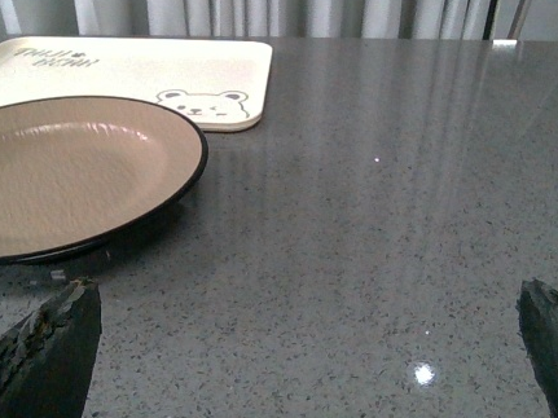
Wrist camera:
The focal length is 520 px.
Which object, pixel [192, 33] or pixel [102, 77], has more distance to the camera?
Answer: pixel [192, 33]
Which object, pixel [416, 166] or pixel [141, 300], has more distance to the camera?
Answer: pixel [416, 166]
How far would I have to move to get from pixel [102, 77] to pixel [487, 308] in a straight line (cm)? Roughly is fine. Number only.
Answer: 51
